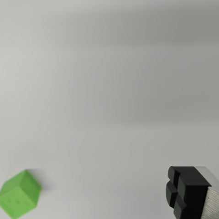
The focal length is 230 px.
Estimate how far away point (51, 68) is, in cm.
39.7
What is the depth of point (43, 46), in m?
0.39
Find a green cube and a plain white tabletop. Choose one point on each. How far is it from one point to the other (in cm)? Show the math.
Green cube: at (19, 193), depth ≈ 41.2 cm
Plain white tabletop: at (91, 91), depth ≈ 40.9 cm
Offset across the image ≈ 22.1 cm
Depth offset = 41.2 − 40.9 = 0.3 cm
Straight-line distance = √(offset across the image² + depth offset²) = √(22.1² + 0.3²) = 22.1 cm
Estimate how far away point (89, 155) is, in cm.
44.8
